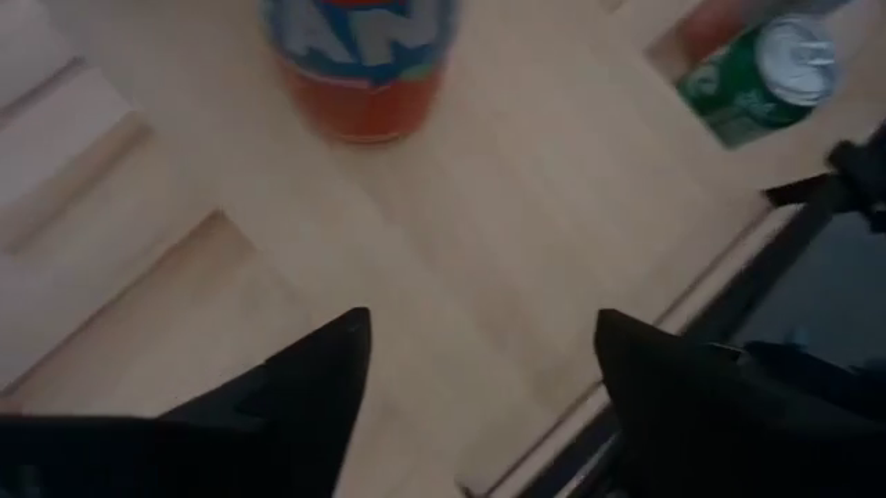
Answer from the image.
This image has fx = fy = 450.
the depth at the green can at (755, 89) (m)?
Depth: 0.257 m.
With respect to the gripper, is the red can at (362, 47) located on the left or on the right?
Should be left.
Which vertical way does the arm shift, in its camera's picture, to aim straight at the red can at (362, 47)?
Up, in the image.
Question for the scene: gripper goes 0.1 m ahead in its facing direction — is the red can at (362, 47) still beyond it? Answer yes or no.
no
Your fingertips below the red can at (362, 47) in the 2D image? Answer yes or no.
Yes.
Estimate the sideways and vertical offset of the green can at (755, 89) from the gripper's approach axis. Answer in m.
Move the gripper 0.168 m right and 0.057 m up.
